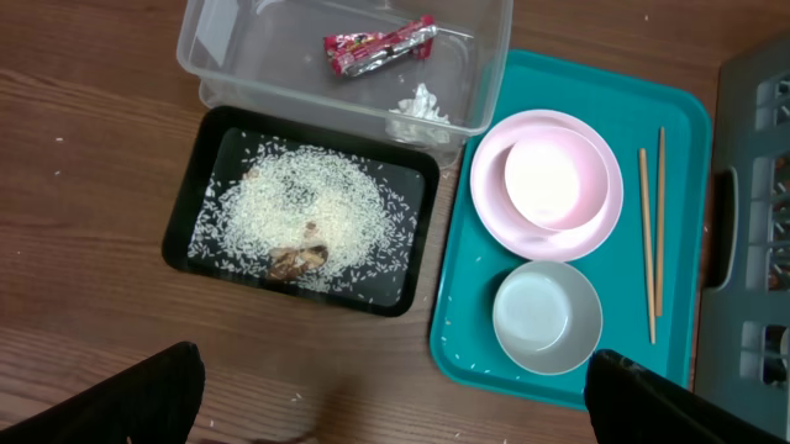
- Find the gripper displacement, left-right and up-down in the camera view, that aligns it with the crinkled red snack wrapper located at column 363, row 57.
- Lining the jaws up with the crinkled red snack wrapper located at column 363, row 57 requires a translation of 1.5 inches to the left and 1.6 inches up.
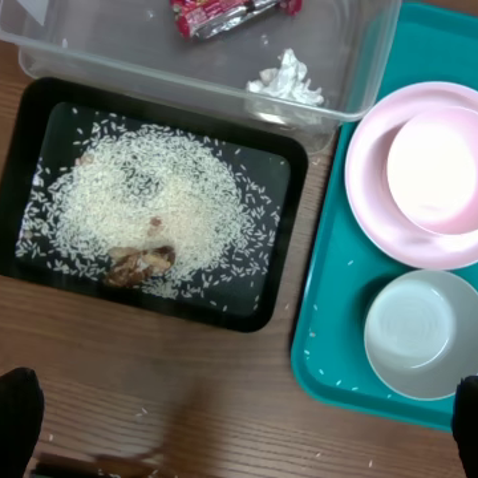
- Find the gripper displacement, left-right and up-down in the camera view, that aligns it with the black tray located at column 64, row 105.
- Lining the jaws up with the black tray located at column 64, row 105 requires a translation of 7.3 inches to the left and 0.2 inches up.
